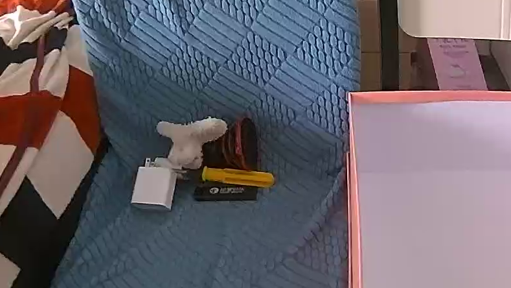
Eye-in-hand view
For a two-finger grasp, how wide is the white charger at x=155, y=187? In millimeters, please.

54mm.

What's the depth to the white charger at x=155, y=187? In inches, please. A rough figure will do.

24in.

